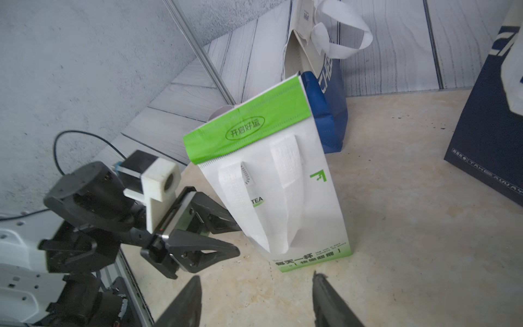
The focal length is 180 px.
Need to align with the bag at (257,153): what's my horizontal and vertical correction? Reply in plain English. 0.3 cm to the left and 3.0 cm up, then it's aligned.
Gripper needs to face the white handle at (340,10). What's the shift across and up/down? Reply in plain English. The offset is 14.5 cm to the right and 18.5 cm up.
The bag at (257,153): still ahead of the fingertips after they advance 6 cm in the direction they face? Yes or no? Yes.
